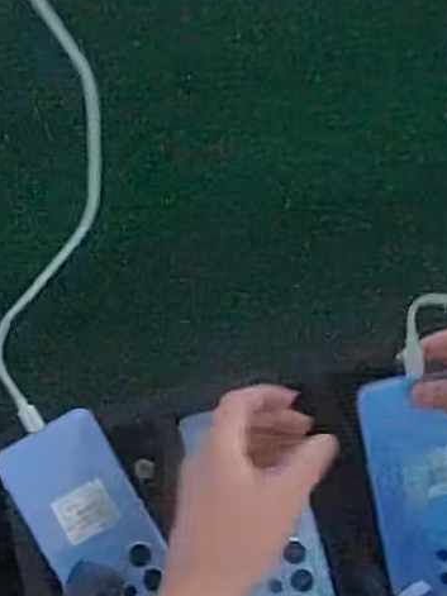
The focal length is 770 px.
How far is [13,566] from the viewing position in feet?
1.74

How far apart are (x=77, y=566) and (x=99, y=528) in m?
0.03

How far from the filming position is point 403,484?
51.8cm

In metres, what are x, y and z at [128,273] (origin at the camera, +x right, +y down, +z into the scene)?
(-0.069, -0.017, 0.553)

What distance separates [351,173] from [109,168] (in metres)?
0.17

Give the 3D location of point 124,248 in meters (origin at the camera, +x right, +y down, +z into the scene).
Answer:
(-0.071, -0.035, 0.548)

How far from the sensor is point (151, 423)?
0.57 meters

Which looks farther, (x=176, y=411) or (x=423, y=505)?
(x=176, y=411)

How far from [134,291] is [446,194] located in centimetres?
22.1

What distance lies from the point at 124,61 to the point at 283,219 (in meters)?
0.15

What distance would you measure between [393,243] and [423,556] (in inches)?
8.52

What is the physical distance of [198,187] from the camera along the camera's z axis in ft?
1.80

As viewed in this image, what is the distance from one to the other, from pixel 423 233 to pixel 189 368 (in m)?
0.19

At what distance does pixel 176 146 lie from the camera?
0.54 meters

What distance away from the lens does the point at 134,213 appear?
21.43 inches

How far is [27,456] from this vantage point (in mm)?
527

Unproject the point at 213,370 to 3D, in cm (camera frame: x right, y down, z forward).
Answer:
(-0.8, 5.4, 57.2)

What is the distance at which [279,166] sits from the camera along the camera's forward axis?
55.1 cm

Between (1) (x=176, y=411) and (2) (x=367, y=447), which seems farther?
(1) (x=176, y=411)

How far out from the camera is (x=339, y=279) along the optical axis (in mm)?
566
